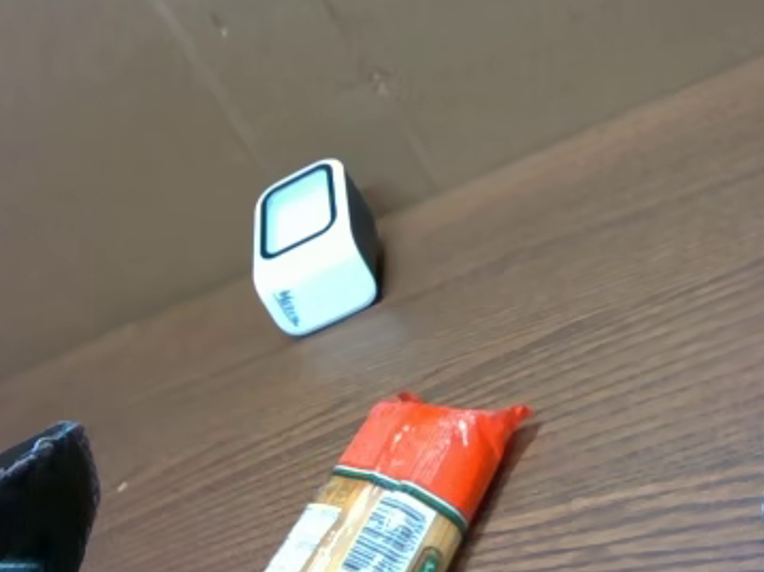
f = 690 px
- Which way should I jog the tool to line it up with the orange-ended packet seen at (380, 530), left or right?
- Left
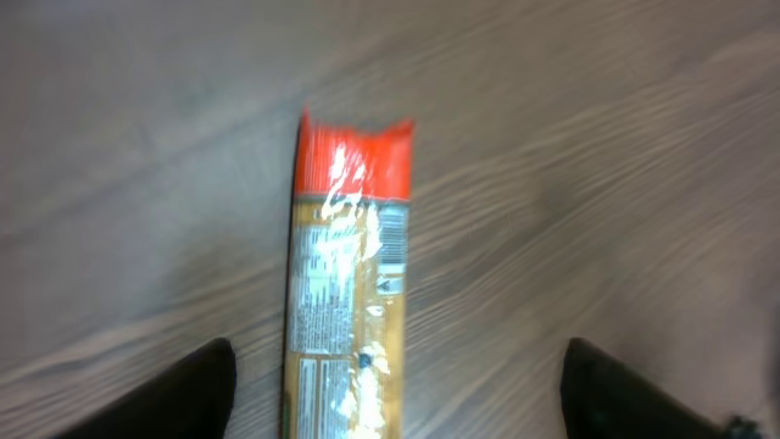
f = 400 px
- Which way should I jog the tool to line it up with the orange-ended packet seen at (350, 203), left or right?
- Left
